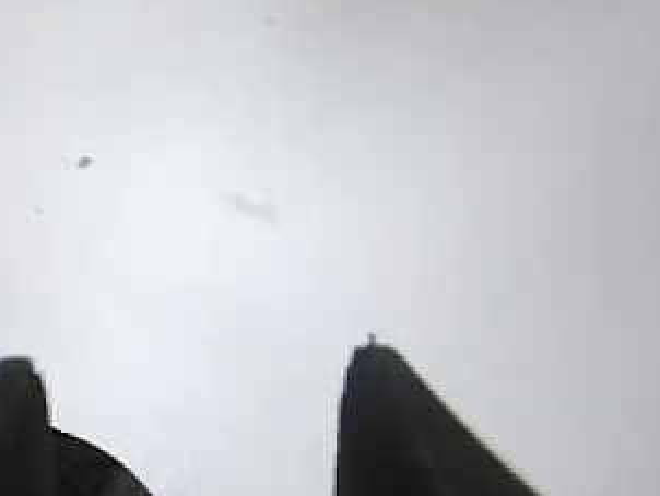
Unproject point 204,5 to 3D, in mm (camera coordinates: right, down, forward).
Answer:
(-33, -64, 277)

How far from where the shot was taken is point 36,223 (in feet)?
1.010

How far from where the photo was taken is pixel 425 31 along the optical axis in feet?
0.901

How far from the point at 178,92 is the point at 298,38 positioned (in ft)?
0.119

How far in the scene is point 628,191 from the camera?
28.7 centimetres

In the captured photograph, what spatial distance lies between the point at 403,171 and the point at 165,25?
0.245 feet

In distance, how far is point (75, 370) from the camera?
32.6 centimetres

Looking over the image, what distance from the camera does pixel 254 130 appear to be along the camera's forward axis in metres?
0.290

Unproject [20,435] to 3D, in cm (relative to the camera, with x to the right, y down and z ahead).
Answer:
(-2.9, 1.7, 9.7)

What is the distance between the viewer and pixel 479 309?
0.304 m

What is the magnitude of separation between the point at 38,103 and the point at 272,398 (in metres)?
0.111

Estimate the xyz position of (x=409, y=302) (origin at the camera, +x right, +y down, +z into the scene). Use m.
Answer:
(0.022, 0.015, 0.305)

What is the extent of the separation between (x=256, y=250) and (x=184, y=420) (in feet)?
0.206

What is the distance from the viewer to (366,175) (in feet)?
0.957

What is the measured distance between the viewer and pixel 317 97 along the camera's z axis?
0.933 feet

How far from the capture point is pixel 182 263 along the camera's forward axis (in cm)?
30.8

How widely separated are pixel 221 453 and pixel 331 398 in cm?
4.0

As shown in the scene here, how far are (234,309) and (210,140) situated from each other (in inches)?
2.03
